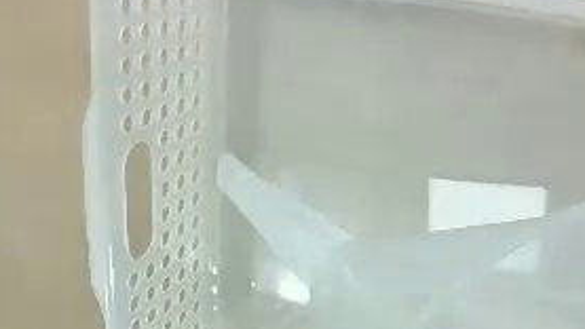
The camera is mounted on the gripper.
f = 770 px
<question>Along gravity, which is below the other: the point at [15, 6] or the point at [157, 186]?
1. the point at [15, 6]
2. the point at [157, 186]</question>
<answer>1</answer>
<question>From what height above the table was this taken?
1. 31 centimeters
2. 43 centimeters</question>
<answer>1</answer>
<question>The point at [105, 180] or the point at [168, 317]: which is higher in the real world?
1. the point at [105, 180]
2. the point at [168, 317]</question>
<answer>1</answer>
